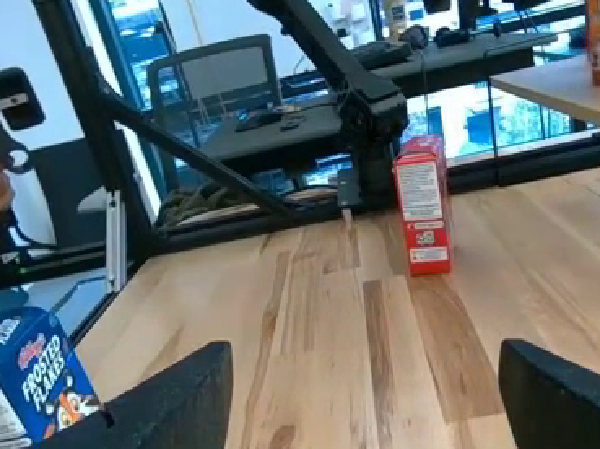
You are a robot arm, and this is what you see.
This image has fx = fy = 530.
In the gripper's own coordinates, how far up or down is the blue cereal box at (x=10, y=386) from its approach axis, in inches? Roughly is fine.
4 in down
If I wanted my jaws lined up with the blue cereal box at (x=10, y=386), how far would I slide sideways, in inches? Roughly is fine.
7 in left
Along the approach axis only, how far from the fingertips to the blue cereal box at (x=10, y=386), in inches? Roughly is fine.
6 in
